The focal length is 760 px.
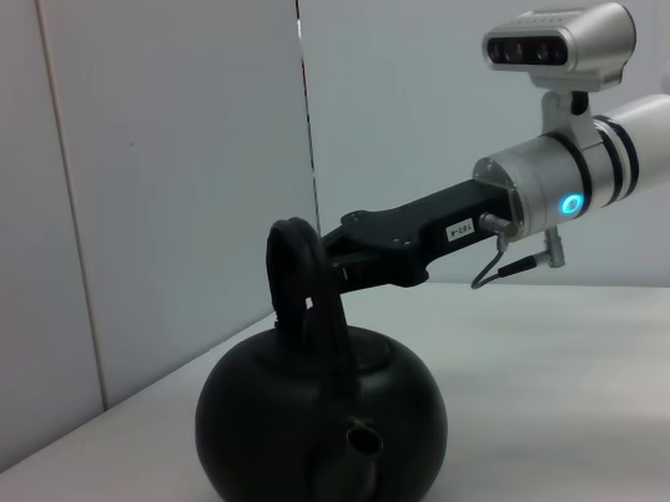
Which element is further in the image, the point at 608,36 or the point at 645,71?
the point at 645,71

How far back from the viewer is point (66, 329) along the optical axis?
0.570m

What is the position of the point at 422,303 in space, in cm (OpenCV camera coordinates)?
(9.4, 5.7, 82.4)

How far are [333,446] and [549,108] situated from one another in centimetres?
24.1

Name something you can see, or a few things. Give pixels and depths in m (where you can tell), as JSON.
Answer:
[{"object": "pot", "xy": [321, 441], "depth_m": 0.343}, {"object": "pale panelled wall", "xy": [160, 148], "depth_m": 0.664}, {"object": "handle", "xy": [303, 287]}]

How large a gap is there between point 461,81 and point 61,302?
0.484 meters

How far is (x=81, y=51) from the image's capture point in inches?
22.78

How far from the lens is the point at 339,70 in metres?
0.880

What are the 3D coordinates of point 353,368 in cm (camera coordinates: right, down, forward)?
(0.9, 5.5, 35.5)

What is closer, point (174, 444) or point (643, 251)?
point (174, 444)

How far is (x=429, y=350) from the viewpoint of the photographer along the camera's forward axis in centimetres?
67.2

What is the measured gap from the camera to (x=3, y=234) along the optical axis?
518mm

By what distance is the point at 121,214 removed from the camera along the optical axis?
62.1 centimetres

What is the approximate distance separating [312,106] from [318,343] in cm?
58.7

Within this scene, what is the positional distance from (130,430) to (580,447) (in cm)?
31.6

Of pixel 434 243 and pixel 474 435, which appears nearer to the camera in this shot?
pixel 434 243

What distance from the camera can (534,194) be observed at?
1.449 feet

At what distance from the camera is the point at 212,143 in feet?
2.406
